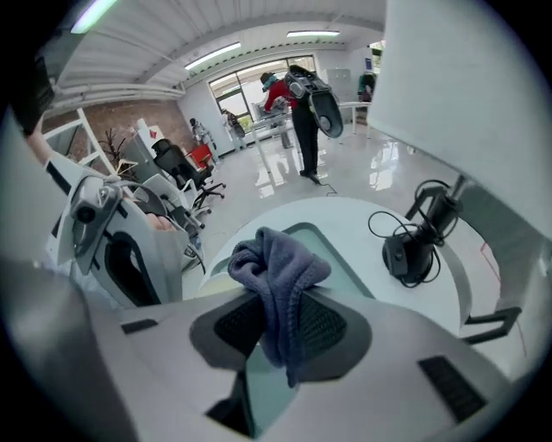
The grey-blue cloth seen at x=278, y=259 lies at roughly 4 inches from the camera.
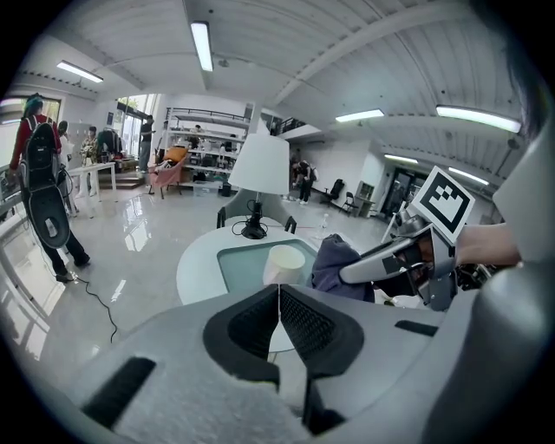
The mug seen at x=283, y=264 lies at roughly 10 inches from the camera.
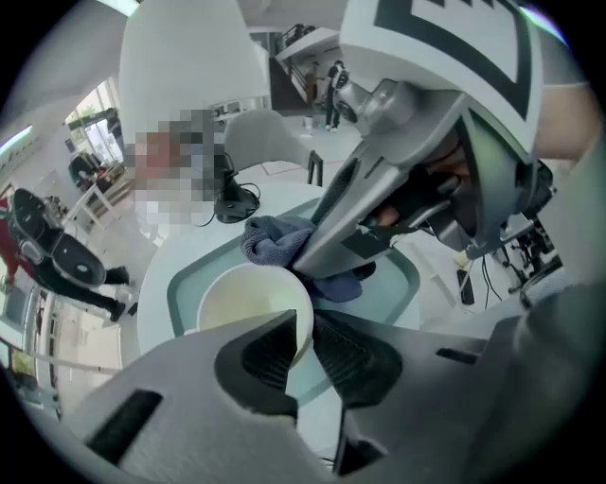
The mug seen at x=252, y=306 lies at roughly 5 inches from the camera.
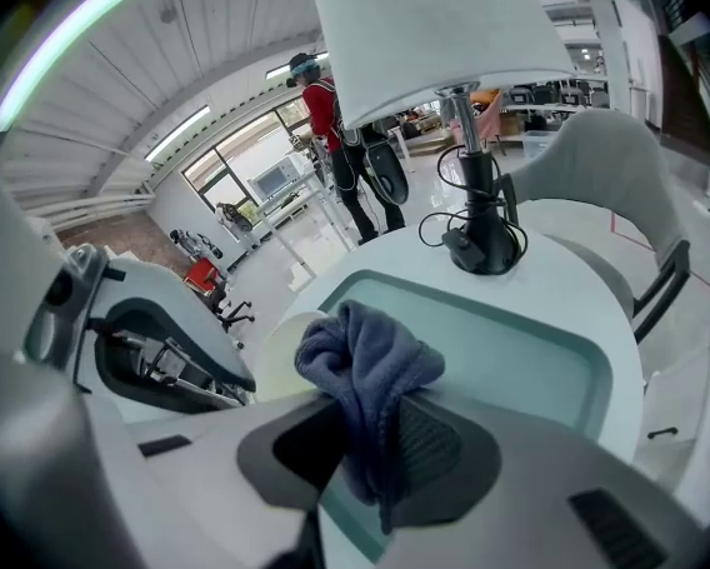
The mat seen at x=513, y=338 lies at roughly 6 inches from the camera.
